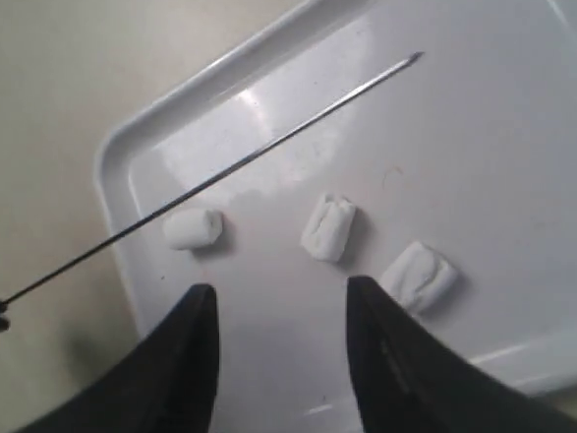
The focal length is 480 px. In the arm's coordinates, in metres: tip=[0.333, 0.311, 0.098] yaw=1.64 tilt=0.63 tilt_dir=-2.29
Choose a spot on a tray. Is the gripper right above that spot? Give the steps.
Tray: at (465, 157)
Going straight down, the gripper lands at: (386, 278)
Gap right in the image ≈ 0.034 m
Gap up in the image ≈ 0.053 m
Image right, in the arm's axes = (cos(yaw), sin(yaw)) = (cos(1.64), sin(1.64)) = (-0.069, 0.998)
Image up, in the arm's axes = (-sin(yaw), cos(yaw)) = (-0.998, -0.069)
Move = gap right × image right + gap up × image up = 0.034 × (-0.069, 0.998) + 0.053 × (-0.998, -0.069) = (-0.055, 0.030) m
Goal = tip + move = (0.333, 0.311) + (-0.055, 0.030) = (0.278, 0.341) m
Distance to move = √((-0.055)² + 0.030²) = 0.063 m
Lined up (within 0.02 m)? 0.063 ≥ 0.02, so no
